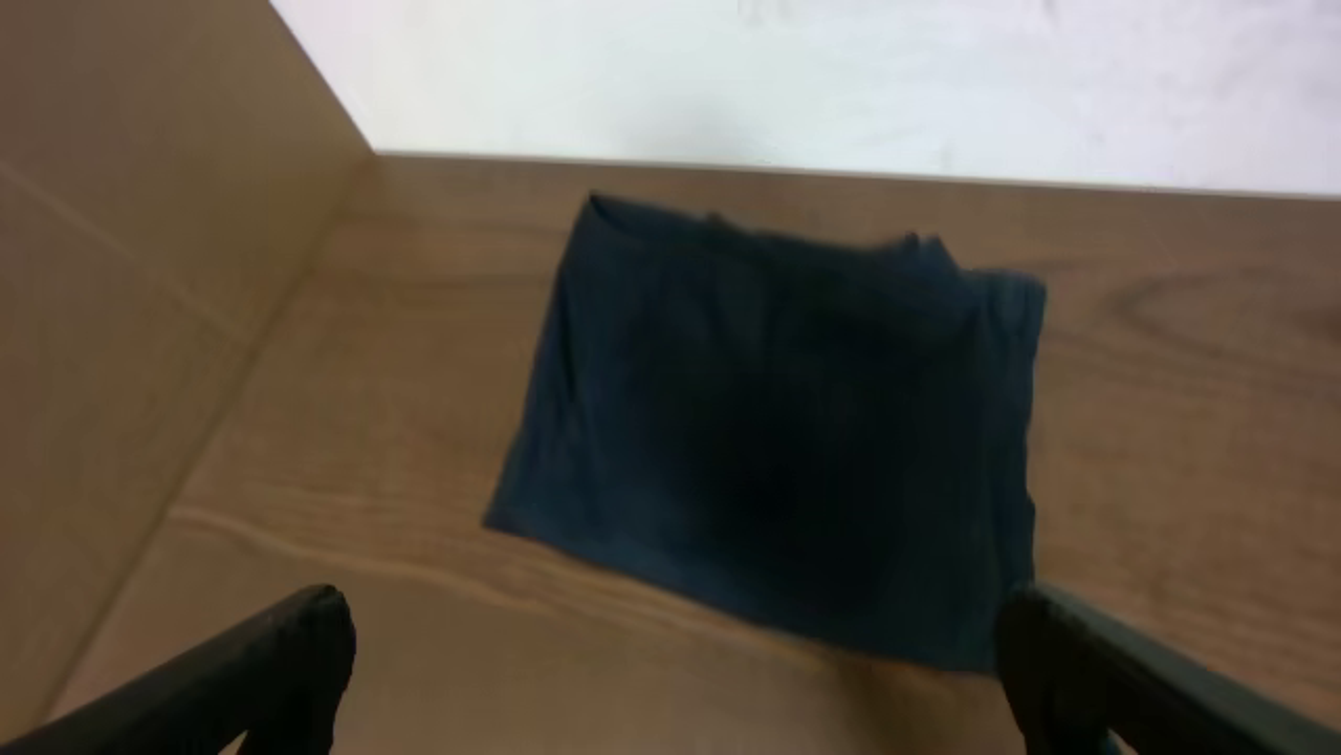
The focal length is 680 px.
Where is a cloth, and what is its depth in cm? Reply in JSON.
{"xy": [765, 458], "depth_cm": 38.4}
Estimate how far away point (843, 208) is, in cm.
50.6
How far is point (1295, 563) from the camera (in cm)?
34.7
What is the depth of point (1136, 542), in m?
0.36
